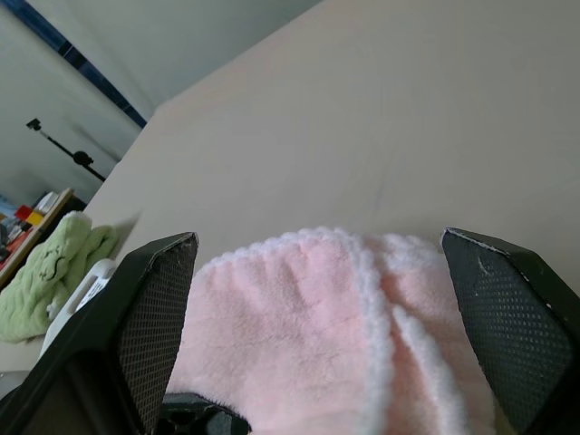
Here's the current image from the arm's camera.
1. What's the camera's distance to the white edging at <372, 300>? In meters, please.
0.118 meters
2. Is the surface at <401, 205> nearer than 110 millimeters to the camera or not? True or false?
false
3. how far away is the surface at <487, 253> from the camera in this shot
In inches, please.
3.1 inches
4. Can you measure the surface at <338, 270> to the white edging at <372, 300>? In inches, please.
0.8 inches
